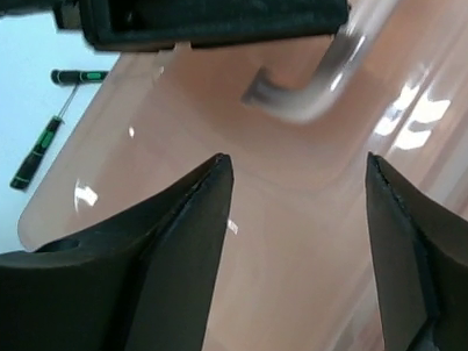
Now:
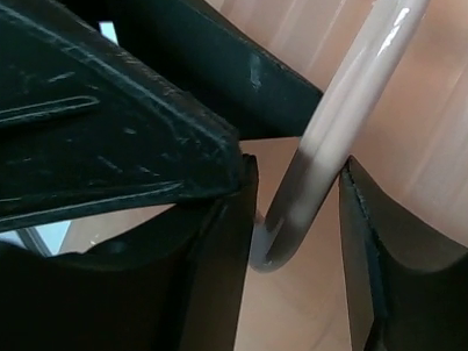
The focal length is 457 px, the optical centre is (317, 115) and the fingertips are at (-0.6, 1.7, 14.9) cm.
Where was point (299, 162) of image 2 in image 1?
[342, 42]
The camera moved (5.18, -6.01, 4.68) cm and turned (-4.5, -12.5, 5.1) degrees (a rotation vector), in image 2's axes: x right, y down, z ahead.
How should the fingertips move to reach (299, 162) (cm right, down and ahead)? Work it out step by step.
Same point in image 1: (342, 42)
Lens distortion: small
Corrected for the turn = (342, 42) rotated by (4.5, 12.5, -5.1) degrees = (437, -5)
Shift in y = -5 - 162 = -167 px
Pixels from centre = -5 - 115 = -120 px
Depth = (focal length × move down - pixels from centre × move ahead) / shift = (457 × (-6.01) - (-120) × 4.68) / (-167) = (-2746.57 - (-561.6)) / (-167) = -2184.97 / (-167) = 13.1 cm
Right of the camera = (x - centre x) × depth / focal length = (299 - 317) × 13.1 / 457 = -0.5 cm
Down from the camera = (y - centre y) × depth / focal length = (162 - 115) × 13.1 / 457 = 1.3 cm
From the fingertips = (right, down, depth) - fingertips = (-0.5, 1.3, 13.1) - (-0.6, 1.7, 14.9) = (0.1, -0.4, -1.8) cm
Would closing now pinch that exact spot? maybe
